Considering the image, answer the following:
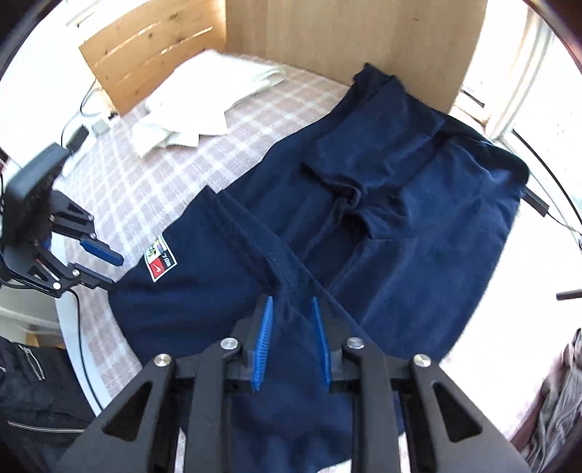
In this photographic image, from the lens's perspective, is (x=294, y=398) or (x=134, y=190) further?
(x=134, y=190)

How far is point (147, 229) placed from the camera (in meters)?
0.229

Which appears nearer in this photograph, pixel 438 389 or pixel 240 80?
pixel 438 389

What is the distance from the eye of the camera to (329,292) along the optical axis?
174 millimetres

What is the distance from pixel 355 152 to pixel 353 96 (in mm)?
111

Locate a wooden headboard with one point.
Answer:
[327, 44]

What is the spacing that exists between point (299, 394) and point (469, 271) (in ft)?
0.670

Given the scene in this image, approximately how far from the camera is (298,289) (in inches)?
7.19

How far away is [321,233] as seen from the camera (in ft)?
0.663

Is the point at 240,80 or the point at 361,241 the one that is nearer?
the point at 361,241

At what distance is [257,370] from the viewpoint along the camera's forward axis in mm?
68

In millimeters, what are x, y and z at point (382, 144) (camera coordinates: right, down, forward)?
(101, -107, 217)

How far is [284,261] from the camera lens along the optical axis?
0.633 feet

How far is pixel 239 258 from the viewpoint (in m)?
0.201

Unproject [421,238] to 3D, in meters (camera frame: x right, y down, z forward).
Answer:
(0.125, -0.002, 0.189)

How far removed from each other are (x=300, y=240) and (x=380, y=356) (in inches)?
5.61

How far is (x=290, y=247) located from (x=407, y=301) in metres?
0.116

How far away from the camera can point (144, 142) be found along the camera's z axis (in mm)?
264
